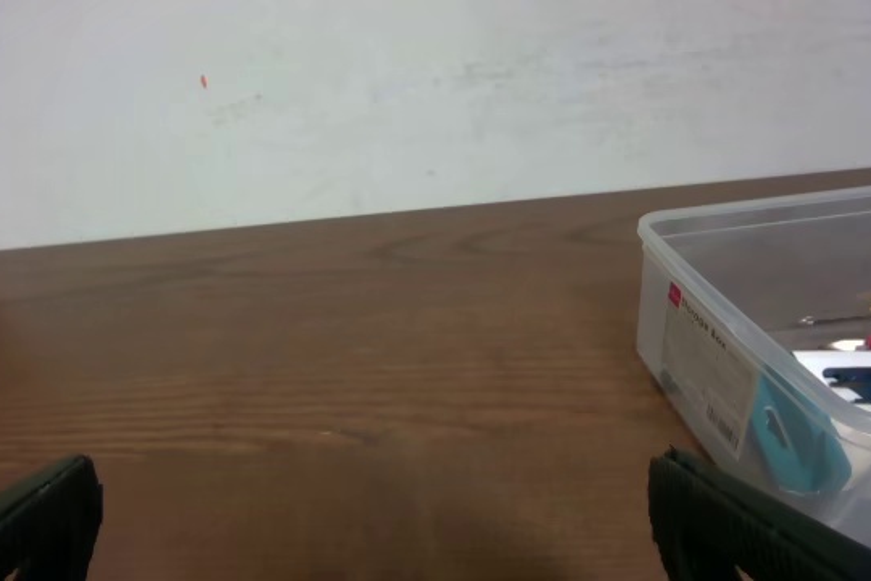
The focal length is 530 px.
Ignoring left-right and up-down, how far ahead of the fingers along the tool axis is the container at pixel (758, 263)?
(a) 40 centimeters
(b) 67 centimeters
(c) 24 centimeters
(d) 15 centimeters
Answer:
c
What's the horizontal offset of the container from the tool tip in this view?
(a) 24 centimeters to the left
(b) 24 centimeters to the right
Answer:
b
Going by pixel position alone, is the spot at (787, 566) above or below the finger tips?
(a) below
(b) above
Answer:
a
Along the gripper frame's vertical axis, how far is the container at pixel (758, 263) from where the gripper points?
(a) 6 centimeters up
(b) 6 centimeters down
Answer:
b
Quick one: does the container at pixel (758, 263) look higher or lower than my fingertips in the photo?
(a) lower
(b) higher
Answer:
b
